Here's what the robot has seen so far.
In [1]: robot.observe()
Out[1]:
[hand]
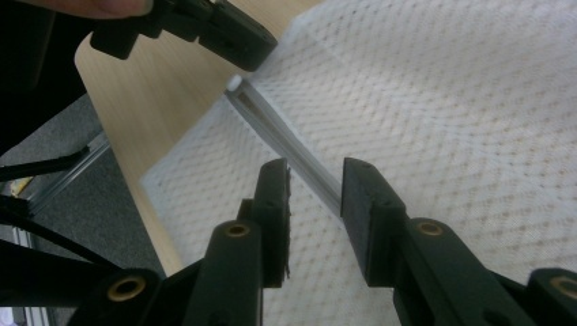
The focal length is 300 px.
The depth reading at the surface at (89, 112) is 1340 millimetres.
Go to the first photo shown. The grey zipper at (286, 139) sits 171 millimetres from the camera.
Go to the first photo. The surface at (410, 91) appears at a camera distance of 158 millimetres.
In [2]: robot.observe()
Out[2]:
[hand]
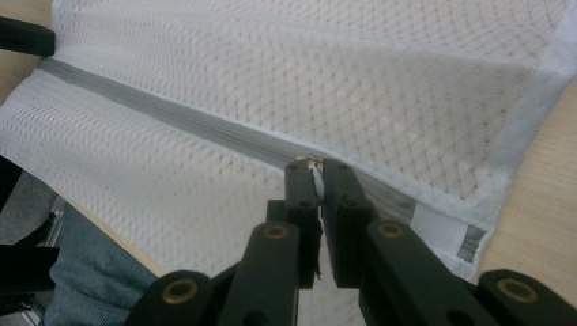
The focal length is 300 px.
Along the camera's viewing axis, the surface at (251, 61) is 193 millimetres out.
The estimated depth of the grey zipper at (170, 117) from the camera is 214 millimetres.
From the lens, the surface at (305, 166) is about 110 millimetres away.
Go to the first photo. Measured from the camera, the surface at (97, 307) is 53 millimetres away.
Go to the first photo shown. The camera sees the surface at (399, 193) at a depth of 142 millimetres.
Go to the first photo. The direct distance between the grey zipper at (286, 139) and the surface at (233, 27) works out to 66 millimetres.
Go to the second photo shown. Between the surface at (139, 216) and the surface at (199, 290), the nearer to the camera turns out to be the surface at (199, 290).
